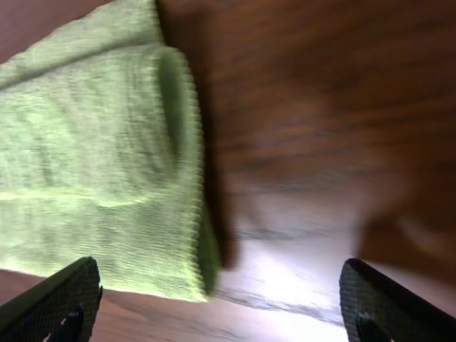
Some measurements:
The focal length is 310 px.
In 3D, how far are the fingertips from the green cloth at pixel (x=60, y=146)? Round it.
0.10 meters.
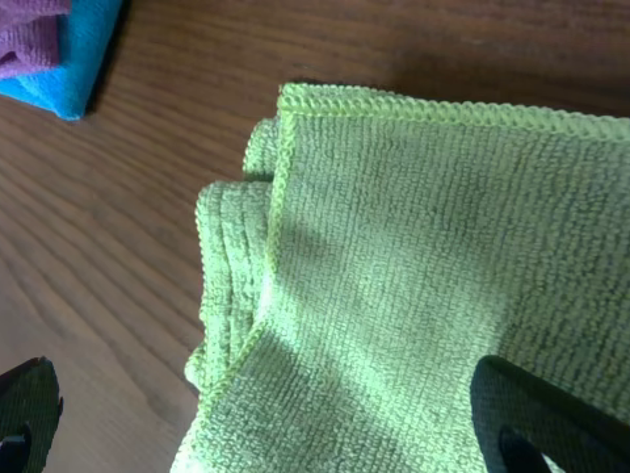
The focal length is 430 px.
In 3D, how far are the fingertips from the green cloth at pixel (x=446, y=234)? Round it.
0.06 meters.
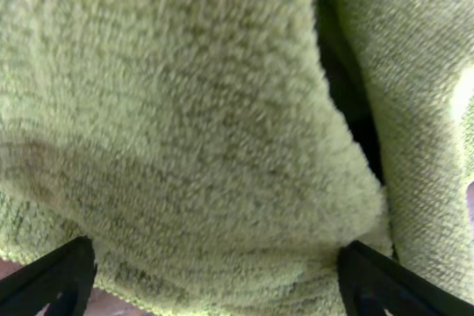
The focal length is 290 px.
In 3D, how far are the fingertips from the green cloth at pixel (x=141, y=131)? Round it.
0.05 meters.
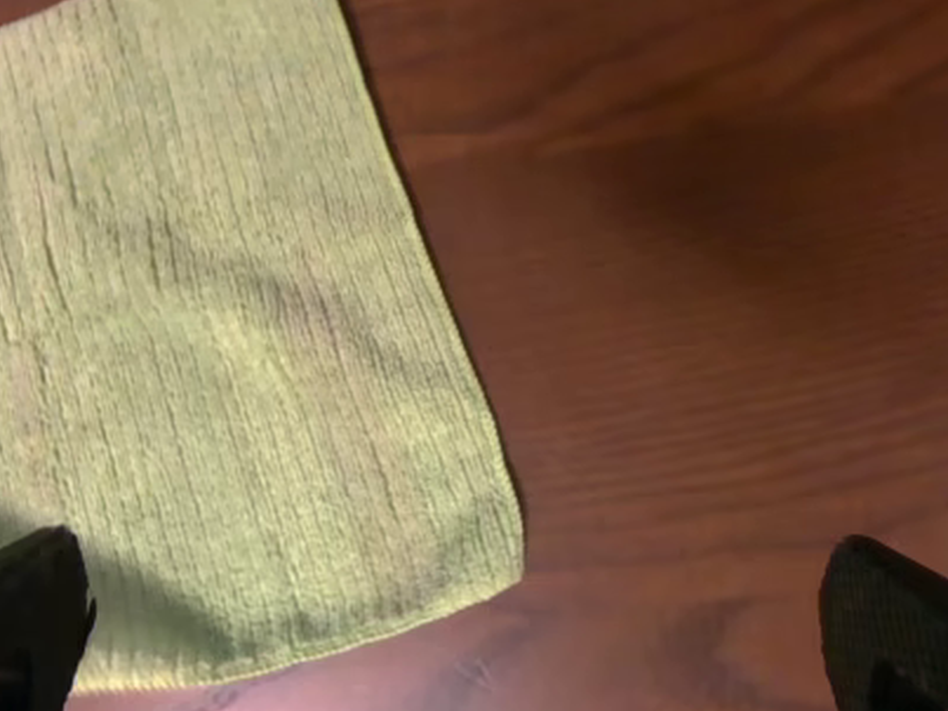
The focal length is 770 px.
In 3D, how far are the fingertips from the cloth at pixel (x=90, y=319)? Round it.
0.27 meters.
